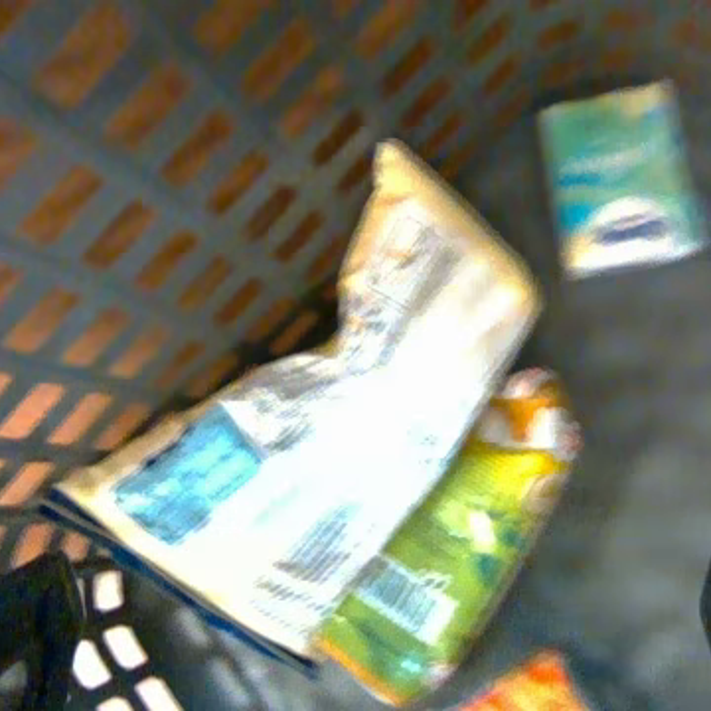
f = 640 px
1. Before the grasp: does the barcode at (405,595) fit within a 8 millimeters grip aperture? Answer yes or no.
No
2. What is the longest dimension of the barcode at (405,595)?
About 33 millimeters
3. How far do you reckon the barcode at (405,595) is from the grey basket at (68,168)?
About 179 millimeters
